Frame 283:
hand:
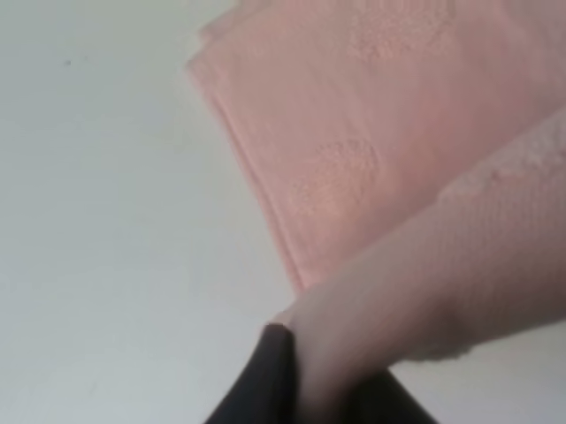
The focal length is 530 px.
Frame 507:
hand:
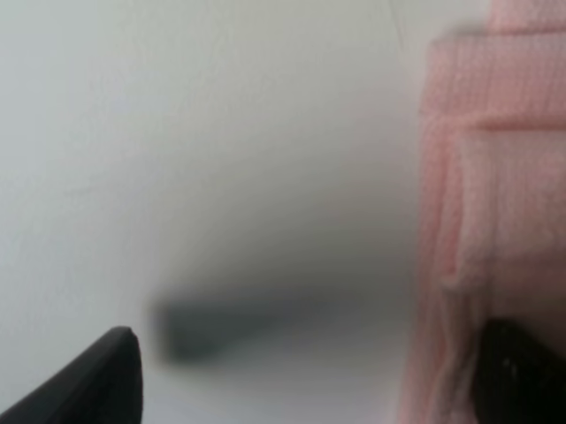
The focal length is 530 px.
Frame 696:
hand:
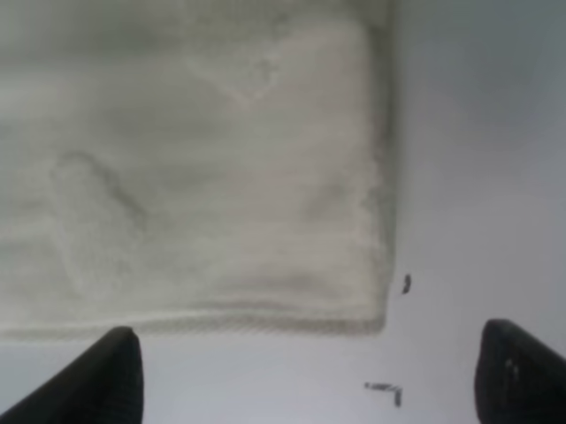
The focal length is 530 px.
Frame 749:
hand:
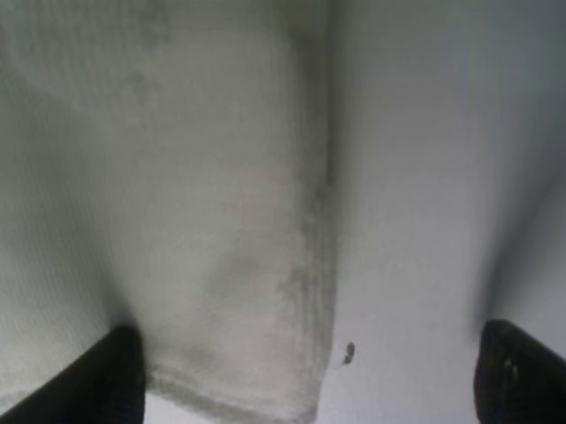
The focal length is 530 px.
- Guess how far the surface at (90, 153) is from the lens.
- 10 cm
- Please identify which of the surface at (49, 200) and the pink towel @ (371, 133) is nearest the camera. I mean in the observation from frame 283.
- the pink towel @ (371, 133)
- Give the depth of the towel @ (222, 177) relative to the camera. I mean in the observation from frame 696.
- 15 cm
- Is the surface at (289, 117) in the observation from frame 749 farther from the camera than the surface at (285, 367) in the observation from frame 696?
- no
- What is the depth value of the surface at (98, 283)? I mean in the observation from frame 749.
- 11 cm
